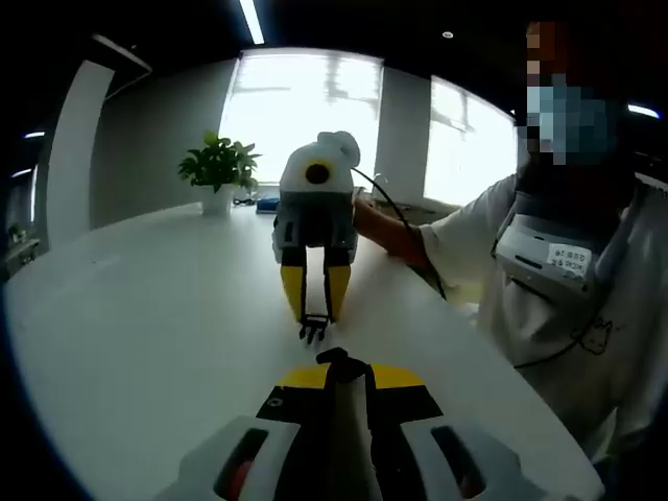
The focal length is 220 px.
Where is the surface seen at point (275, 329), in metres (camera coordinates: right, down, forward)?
(-0.060, 0.058, 0.181)

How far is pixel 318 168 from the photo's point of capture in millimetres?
204

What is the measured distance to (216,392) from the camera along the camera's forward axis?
105mm

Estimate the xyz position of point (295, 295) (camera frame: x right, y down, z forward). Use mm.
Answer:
(-39, 27, 176)

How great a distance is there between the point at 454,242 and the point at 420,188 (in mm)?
2424

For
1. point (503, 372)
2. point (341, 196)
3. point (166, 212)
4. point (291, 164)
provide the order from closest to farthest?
point (503, 372)
point (291, 164)
point (341, 196)
point (166, 212)

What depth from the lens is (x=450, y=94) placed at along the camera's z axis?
2.088 m

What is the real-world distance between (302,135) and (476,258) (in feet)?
7.774

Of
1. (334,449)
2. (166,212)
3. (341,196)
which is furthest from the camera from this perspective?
(166,212)

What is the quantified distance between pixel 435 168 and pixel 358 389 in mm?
2870

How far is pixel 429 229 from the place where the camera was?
1.287 ft

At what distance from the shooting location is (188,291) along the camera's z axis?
213 millimetres

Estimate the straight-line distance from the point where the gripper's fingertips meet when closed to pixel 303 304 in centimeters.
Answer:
6.2

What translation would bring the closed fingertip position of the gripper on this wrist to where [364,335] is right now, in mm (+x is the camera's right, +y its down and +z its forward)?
(21, 13, 63)

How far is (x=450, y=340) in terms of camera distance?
183 mm

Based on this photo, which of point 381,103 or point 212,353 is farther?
point 381,103

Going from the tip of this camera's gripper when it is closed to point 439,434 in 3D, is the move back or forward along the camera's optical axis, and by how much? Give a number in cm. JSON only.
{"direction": "back", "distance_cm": 7.9}

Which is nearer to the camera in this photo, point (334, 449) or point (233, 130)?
point (334, 449)

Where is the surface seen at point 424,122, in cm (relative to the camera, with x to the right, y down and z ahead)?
(99.8, -173.4, 221.8)

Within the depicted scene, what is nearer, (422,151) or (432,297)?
(432,297)

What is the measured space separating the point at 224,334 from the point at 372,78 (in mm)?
2930

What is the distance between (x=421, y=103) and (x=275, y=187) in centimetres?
207.0

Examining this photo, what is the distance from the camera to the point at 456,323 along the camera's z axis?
0.702 ft

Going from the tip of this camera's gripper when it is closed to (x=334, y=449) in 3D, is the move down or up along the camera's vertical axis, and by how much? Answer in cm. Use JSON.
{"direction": "down", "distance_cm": 4.6}

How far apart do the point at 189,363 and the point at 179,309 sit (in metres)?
0.085

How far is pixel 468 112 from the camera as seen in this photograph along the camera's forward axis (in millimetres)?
2192

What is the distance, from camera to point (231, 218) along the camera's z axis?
71.5 cm
